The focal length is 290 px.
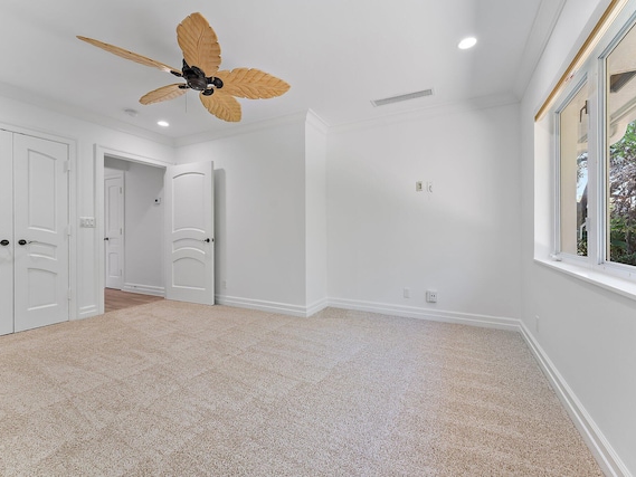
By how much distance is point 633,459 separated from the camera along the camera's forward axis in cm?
107

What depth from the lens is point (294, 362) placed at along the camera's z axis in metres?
2.24

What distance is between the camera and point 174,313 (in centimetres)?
357

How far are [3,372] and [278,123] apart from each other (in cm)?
333

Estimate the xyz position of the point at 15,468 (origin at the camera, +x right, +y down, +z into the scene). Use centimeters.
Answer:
(-129, 98, 122)

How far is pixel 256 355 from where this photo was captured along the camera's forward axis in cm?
236

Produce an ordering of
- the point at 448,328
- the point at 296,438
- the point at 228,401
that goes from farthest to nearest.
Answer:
1. the point at 448,328
2. the point at 228,401
3. the point at 296,438

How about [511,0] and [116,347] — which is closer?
[511,0]

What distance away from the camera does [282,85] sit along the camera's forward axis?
6.83 ft

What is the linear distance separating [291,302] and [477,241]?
2.22 meters

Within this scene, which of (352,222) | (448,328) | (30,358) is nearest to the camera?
(30,358)

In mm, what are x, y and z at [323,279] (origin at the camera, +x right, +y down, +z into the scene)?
(75, 552, 3840)

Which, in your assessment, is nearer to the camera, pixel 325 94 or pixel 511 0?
pixel 511 0

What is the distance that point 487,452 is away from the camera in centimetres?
132

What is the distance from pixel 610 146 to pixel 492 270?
179cm

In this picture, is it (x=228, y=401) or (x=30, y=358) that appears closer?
(x=228, y=401)

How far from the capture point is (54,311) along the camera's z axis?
10.5 feet

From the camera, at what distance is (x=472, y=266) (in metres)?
3.12

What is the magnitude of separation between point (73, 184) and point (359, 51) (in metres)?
3.45

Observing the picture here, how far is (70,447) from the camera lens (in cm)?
135

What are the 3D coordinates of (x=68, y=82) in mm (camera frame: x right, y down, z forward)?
(-2381, -1494, 2743)

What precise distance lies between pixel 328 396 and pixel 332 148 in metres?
2.97

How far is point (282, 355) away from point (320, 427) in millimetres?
922
